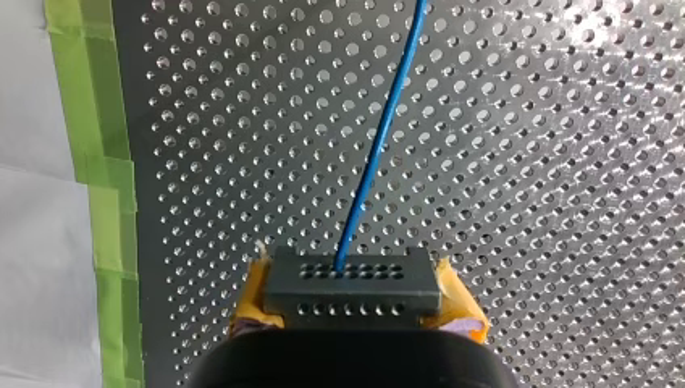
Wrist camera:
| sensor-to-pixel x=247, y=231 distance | 41.5 centimetres. |
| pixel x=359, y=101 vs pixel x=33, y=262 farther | Pixel x=33, y=262. |
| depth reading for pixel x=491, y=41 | 34.0 centimetres. |
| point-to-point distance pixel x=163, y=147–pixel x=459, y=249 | 25.5 centimetres. |
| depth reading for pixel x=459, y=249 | 40.7 centimetres. |
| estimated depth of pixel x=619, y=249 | 39.6 centimetres. |
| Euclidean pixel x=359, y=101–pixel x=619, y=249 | 24.3 centimetres. |
